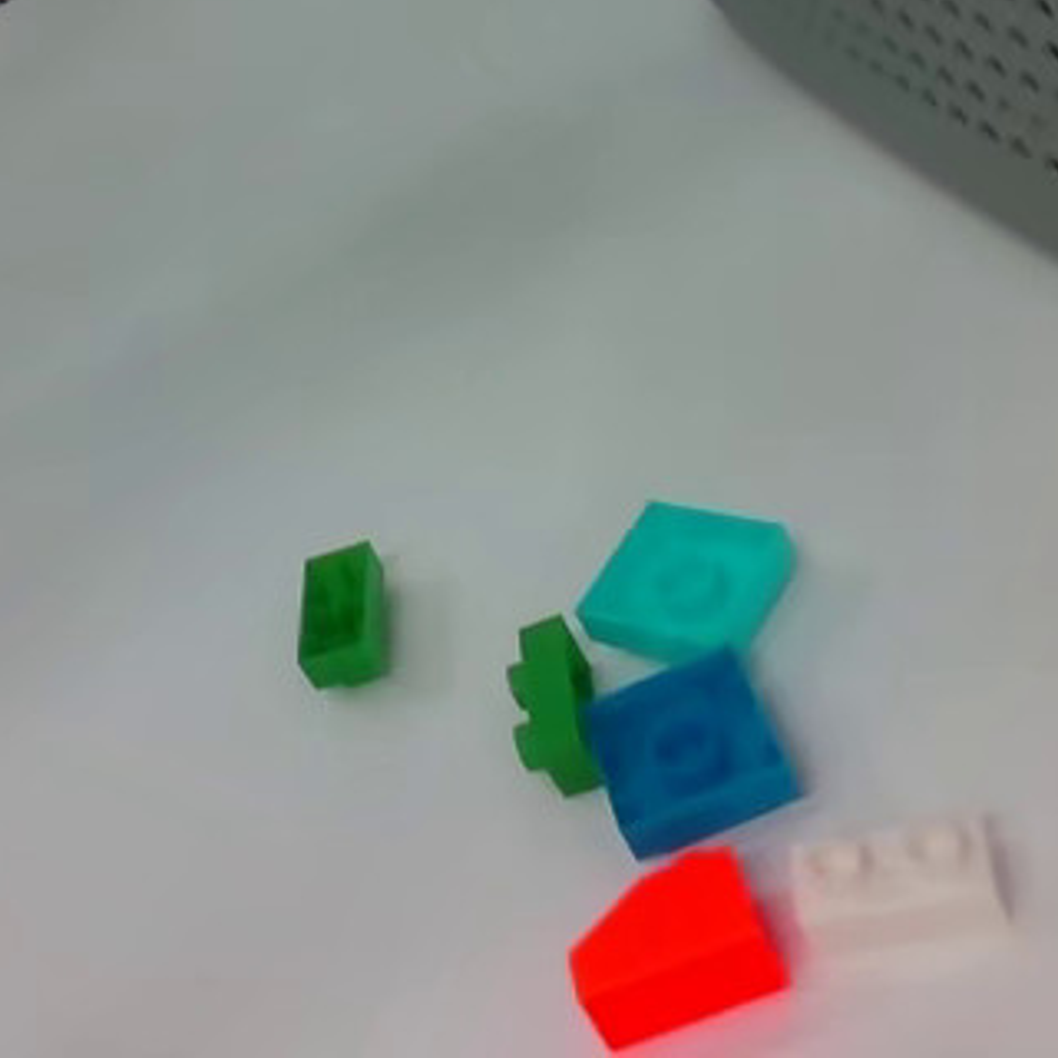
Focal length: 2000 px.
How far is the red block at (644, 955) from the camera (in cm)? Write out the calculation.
Actual span ≈ 3.3 cm
Endpoints: (574, 982), (764, 911)
Span in the image = sqrt((764 - 574)^2 + (982 - 911)^2) = 203 px
Depth = focal length * actual span / span in the image = 2000 * 3.3 / 203 = 32.5 cm
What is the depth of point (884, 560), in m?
0.39
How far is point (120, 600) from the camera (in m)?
0.49
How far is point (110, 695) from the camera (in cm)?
46.1
